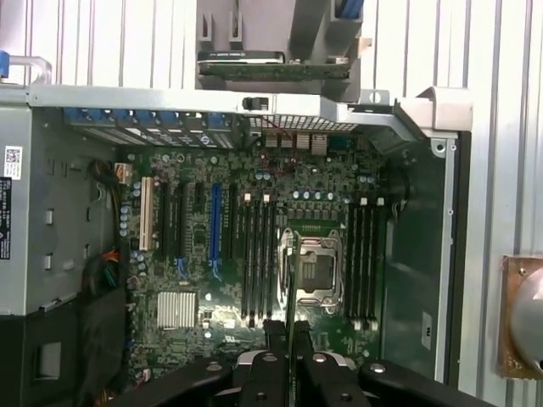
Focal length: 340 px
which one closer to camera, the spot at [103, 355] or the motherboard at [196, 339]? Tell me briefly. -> The spot at [103, 355].
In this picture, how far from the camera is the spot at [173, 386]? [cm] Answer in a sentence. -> Its depth is about 8.2cm.
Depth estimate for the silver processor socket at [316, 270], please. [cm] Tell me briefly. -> About 40.5cm.
